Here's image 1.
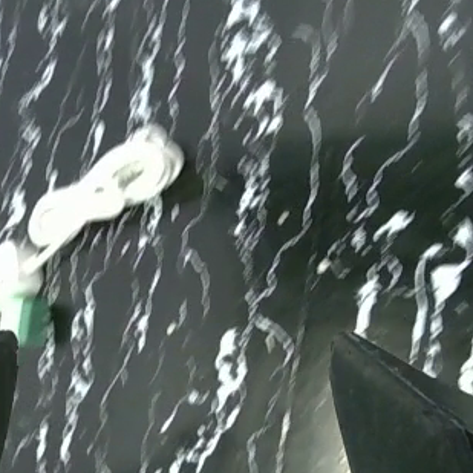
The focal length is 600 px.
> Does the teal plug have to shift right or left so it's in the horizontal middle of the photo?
right
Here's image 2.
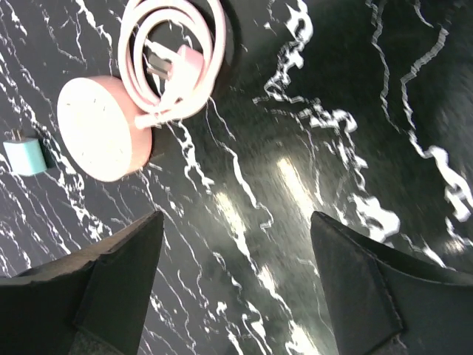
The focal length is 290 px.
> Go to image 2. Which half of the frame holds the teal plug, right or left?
left
